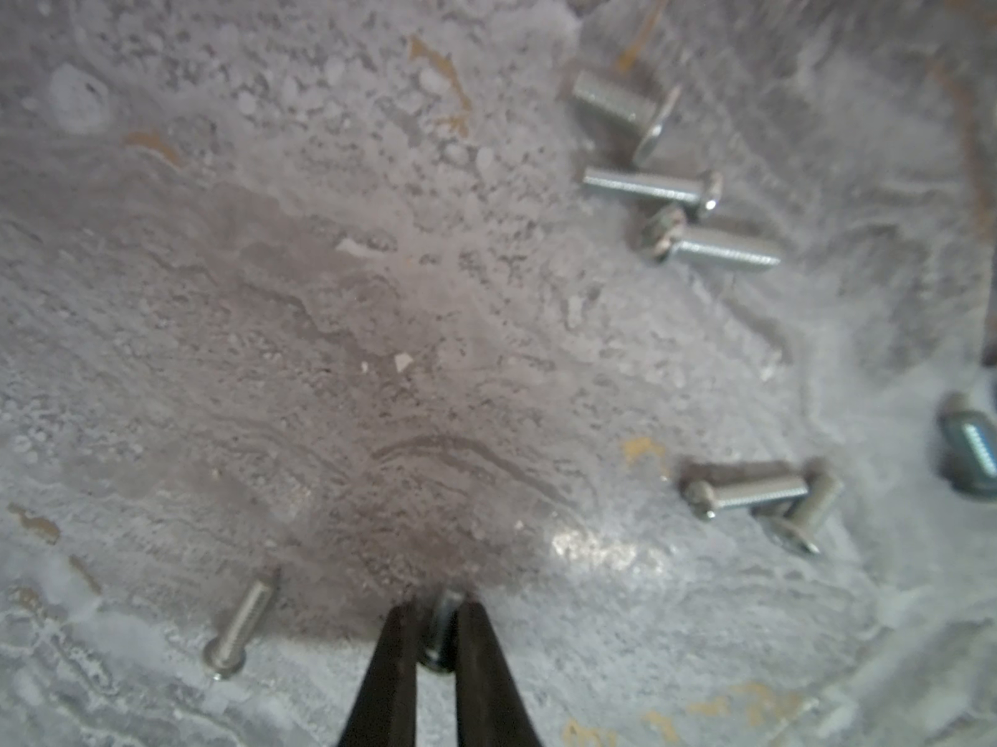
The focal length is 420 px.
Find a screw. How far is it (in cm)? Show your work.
Pixel: (602, 94)
Endpoints: (574, 83), (662, 128)
Apparent size = √((662 − 574)² + (128 − 83)²) = 99 px
Physical size ≈ 1.5 cm
Depth = focal length × physical size ÷ apparent size = 420 × 1.5 ÷ 99 = 6.4 cm
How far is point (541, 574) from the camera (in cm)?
9.3
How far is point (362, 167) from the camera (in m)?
0.074
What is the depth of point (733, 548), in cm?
9.0
